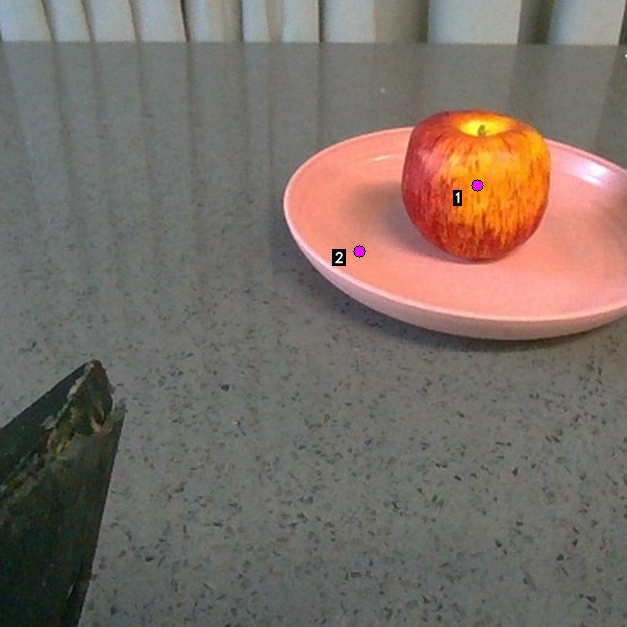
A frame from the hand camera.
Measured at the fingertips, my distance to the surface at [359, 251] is 24.1 cm.
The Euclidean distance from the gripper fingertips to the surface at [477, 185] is 21.3 cm.
